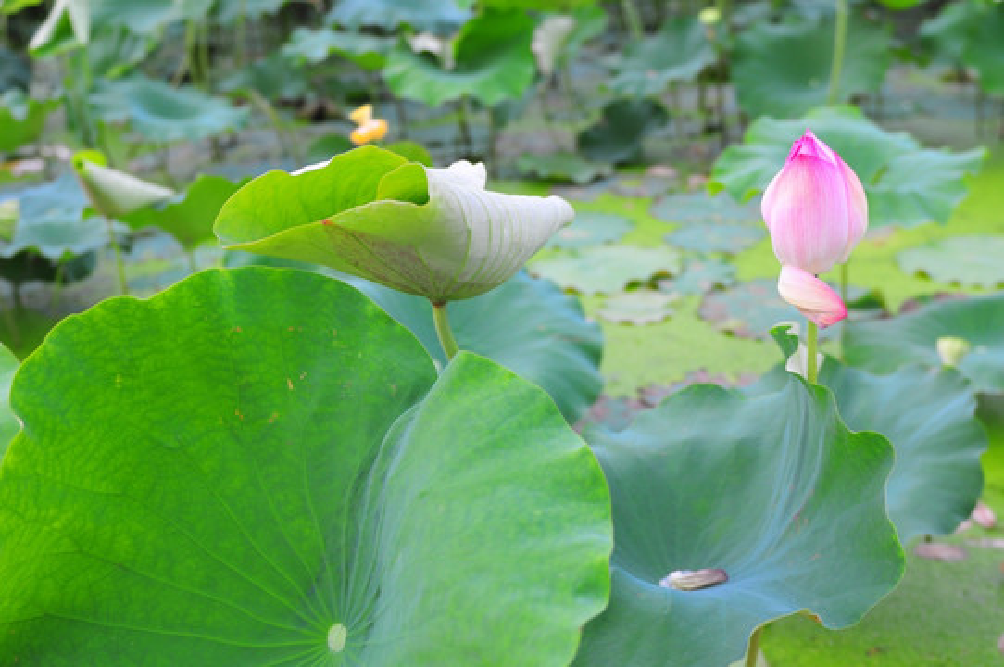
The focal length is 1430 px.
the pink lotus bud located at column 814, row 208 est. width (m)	0.1
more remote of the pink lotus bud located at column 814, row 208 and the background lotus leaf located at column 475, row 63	background lotus leaf
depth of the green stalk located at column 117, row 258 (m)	2.4
